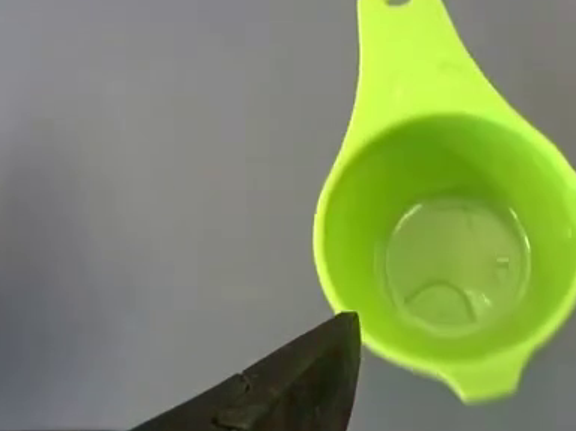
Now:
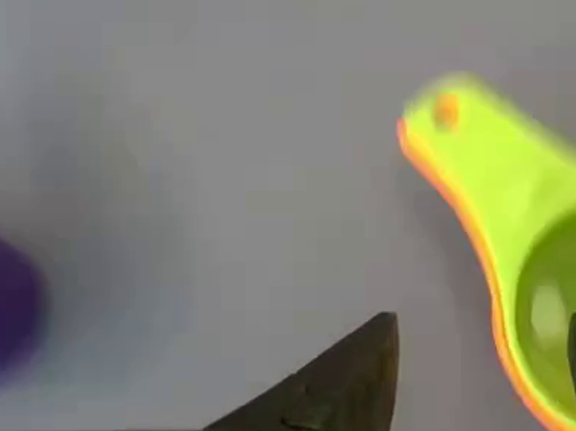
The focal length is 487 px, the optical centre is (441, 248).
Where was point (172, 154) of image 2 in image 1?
[133, 237]
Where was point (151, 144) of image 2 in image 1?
[115, 220]
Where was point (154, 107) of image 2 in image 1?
[131, 179]
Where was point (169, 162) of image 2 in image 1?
[127, 244]
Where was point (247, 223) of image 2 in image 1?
[188, 336]
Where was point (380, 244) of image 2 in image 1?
hidden
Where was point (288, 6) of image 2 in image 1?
[300, 98]
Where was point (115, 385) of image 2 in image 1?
out of view
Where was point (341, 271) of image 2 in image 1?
hidden
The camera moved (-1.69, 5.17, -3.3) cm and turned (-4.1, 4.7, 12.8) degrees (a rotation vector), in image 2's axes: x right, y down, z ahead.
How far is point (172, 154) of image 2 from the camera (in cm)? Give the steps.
Same point in image 1: (133, 237)
Lens distortion: small
With the camera's turn undone = (133, 237) rotated by (4.1, -4.7, -12.8) degrees = (76, 278)
Disparity in y = 278 − 154 = 124 px
Pixels from centre = 278 − 248 = 30 px
Depth = (focal length × move down − pixels from centre × move ahead) / disparity = (487 × 5.17 − 30 × (-3.3)) / 124 = (2517.79 − (-99)) / 124 = 2616.79 / 124 = 21.1 cm
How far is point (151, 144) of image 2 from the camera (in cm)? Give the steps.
Same point in image 1: (115, 220)
Lens distortion: small
With the camera's turn undone = (115, 220) rotated by (4.1, -4.7, -12.8) degrees = (51, 265)
Disparity in y = 265 − 144 = 121 px
Pixels from centre = 265 − 248 = 17 px
Depth = (focal length × move down − pixels from centre × move ahead) / disparity = (487 × 5.17 − 17 × (-3.3)) / 121 = (2517.79 − (-56.1)) / 121 = 2573.89 / 121 = 21.3 cm
